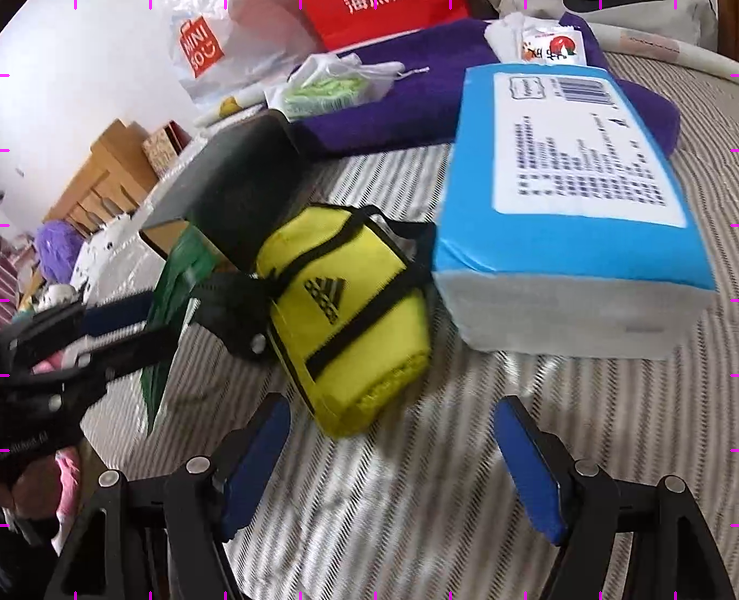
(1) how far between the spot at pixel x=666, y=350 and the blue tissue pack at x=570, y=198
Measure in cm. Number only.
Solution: 7.3
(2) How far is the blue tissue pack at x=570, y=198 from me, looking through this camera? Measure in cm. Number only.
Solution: 8.3
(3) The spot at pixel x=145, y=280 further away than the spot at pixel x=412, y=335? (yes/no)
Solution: yes
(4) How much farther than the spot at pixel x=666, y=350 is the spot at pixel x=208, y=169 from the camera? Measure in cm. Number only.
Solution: 10.5
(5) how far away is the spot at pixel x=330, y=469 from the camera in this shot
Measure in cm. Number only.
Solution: 13.0
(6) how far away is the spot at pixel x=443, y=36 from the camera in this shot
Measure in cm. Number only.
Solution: 28.3
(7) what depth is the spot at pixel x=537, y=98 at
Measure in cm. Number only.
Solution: 11.6
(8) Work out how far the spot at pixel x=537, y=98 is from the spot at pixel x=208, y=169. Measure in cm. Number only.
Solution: 19.8
